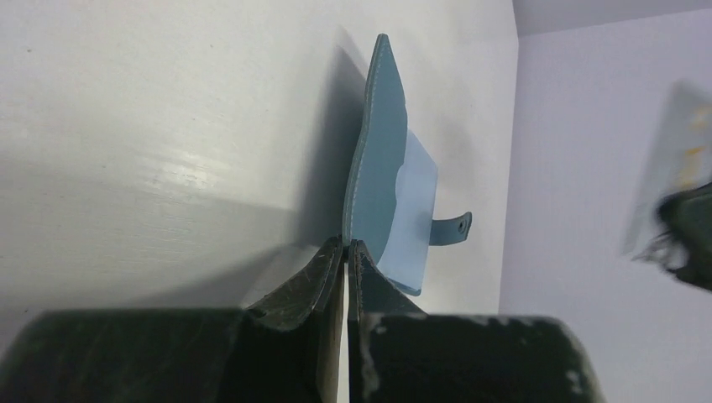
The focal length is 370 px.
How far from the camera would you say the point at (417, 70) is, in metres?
0.27 m
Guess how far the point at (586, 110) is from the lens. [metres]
0.76 m
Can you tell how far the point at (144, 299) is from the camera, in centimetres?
10 cm
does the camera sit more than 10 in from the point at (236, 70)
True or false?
false
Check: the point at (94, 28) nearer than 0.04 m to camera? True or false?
false
